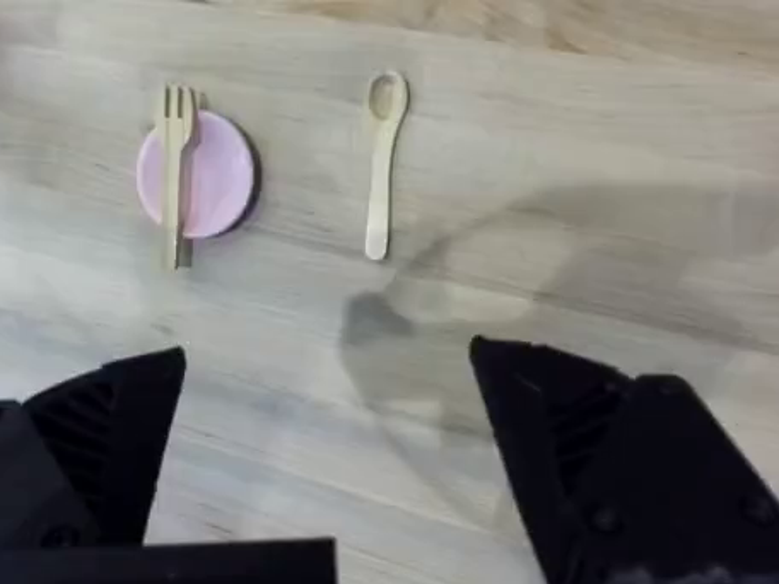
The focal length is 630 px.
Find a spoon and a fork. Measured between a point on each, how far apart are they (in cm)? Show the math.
Spoon: pixel (388, 93), depth ≈ 36.5 cm
Fork: pixel (175, 120), depth ≈ 38.5 cm
Offset in the image plane ≈ 13.0 cm
Depth offset = 38.5 - 36.5 = 2.0 cm
Total distance = √(offset in the image plane² + depth offset²) = √(13.0² + 2.0²) = 13.2 cm
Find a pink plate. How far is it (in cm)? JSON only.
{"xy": [221, 171], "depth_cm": 39.2}
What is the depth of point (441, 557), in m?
0.388
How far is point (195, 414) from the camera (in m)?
0.421
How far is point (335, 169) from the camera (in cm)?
37.9
